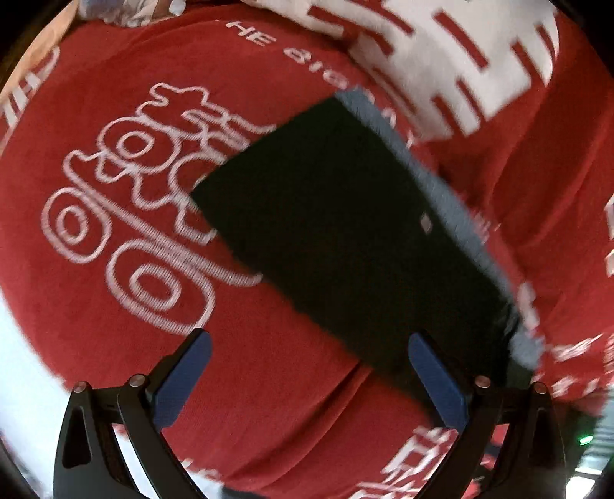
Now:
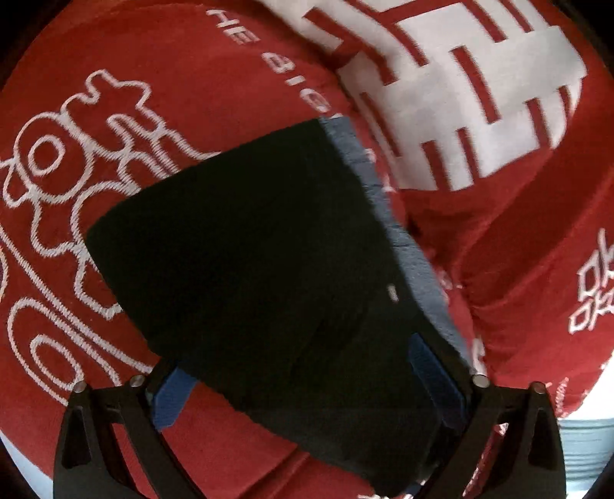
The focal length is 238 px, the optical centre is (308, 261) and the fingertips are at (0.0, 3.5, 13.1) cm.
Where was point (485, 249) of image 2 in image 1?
[510, 187]
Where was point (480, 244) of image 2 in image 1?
[503, 182]
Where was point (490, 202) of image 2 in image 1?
[501, 141]
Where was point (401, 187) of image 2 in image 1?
[424, 140]
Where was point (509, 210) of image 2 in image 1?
[521, 147]
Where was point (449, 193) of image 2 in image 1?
[464, 137]
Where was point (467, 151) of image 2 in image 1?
[469, 98]
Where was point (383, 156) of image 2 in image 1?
[404, 116]
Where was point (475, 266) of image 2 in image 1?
[505, 205]
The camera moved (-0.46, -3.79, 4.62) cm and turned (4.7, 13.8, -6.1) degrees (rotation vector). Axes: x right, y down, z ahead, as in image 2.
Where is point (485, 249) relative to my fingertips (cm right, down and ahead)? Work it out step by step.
Match in image 1: (510, 187)
Lens distortion: too large to triangulate
Depth ~ 23.4 cm
Right of the camera ~ 21.8 cm
Down from the camera ~ -1.5 cm
From the fingertips = (right, down, depth) - fingertips = (21.8, -1.5, 23.4) - (0.0, 3.5, 13.1) = (21.8, -5.0, 10.3) cm
Is that point where the fingertips would close? no
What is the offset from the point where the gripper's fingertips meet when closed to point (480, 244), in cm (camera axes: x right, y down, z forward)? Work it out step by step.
Match in image 1: (503, 182)
Lens distortion: too large to triangulate
Depth ~ 23.3 cm
Right of the camera ~ 20.8 cm
Down from the camera ~ -2.1 cm
From the fingertips = (right, down, depth) - fingertips = (20.8, -2.1, 23.3) - (0.0, 3.5, 13.1) = (20.8, -5.6, 10.2) cm
Is that point where the fingertips would close? no
